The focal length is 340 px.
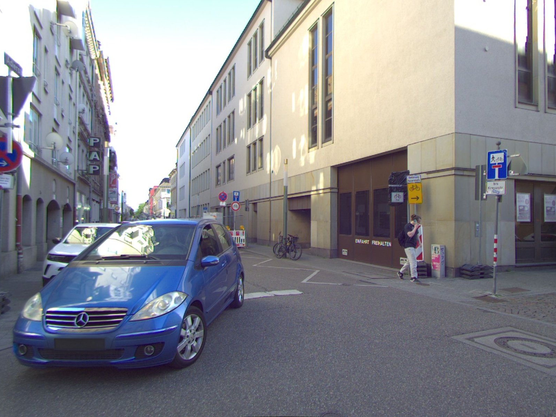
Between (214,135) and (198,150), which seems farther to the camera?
(198,150)

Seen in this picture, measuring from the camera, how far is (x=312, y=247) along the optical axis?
56.0 feet

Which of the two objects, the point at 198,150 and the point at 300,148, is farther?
the point at 198,150

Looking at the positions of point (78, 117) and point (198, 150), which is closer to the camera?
point (78, 117)

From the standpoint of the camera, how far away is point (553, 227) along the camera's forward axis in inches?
455

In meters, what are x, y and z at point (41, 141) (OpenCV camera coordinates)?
(-8.98, -2.43, 13.16)

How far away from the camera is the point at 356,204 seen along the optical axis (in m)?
16.9

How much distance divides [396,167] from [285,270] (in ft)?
18.2

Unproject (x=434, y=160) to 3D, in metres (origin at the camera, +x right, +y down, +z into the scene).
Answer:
(4.71, -1.40, 10.23)

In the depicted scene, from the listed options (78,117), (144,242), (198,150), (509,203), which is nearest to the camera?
(144,242)

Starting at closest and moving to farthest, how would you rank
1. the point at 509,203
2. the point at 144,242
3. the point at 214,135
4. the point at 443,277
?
the point at 144,242 → the point at 443,277 → the point at 509,203 → the point at 214,135

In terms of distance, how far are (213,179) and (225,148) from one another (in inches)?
230

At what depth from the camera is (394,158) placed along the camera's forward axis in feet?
40.9

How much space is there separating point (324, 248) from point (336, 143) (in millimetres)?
4686

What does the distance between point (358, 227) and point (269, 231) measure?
24.0ft

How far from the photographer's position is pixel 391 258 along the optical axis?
41.1 ft

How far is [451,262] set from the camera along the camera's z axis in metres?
9.63

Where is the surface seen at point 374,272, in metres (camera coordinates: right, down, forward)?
(2.95, 1.87, 10.34)

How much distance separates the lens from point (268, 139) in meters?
22.9

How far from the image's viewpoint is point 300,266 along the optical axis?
1179 centimetres

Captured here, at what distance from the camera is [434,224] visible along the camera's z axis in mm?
10195

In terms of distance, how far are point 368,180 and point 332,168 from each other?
2438 mm

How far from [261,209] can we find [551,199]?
1630 cm
